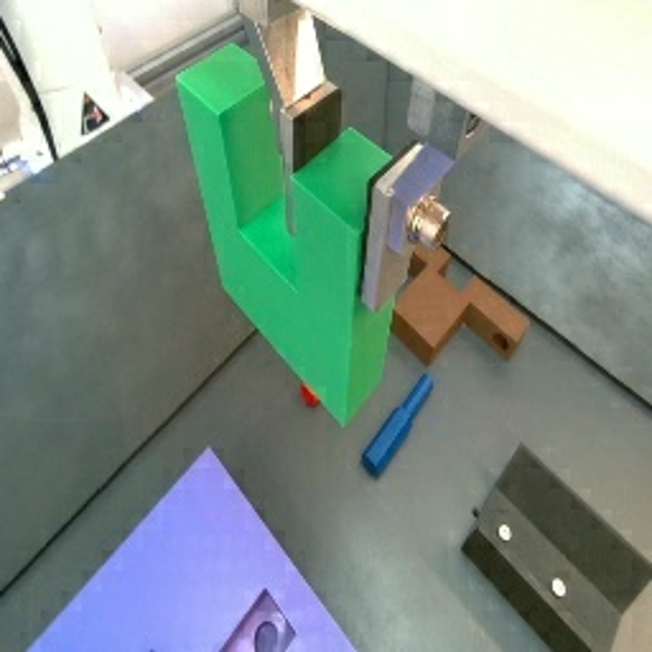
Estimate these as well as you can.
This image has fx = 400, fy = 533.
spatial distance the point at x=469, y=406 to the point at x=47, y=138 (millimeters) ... 508
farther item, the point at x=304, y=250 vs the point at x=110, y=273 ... point at x=110, y=273
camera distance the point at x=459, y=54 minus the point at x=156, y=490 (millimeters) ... -314
